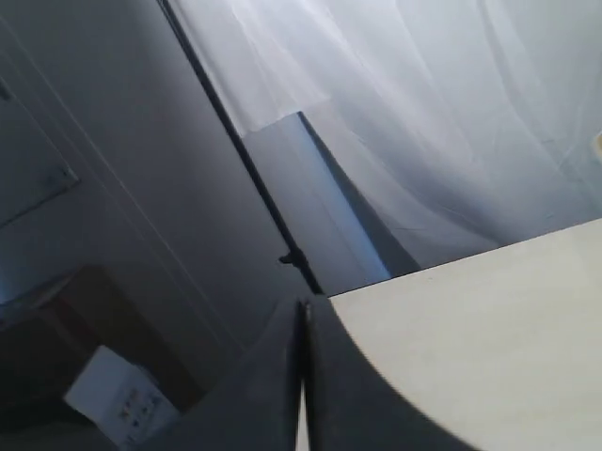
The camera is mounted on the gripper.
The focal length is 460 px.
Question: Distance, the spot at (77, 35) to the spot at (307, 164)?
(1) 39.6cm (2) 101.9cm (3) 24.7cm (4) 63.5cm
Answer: (4)

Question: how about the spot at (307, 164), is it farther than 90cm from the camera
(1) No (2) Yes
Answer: (2)

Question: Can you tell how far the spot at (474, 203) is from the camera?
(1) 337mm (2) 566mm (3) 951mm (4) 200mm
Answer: (3)

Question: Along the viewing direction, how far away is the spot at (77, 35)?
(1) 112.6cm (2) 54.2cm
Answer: (1)

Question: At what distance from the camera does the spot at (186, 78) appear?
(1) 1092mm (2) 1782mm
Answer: (1)

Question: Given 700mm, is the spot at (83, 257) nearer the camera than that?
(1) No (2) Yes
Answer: (1)

